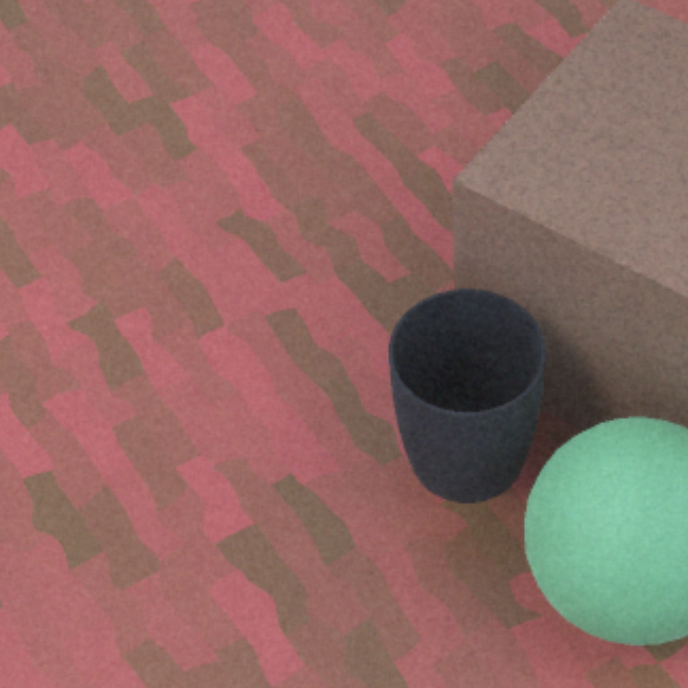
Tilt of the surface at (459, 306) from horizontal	90 degrees
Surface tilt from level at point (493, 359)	86 degrees
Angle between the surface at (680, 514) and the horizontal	25 degrees
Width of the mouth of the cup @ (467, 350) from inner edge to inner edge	4 centimeters
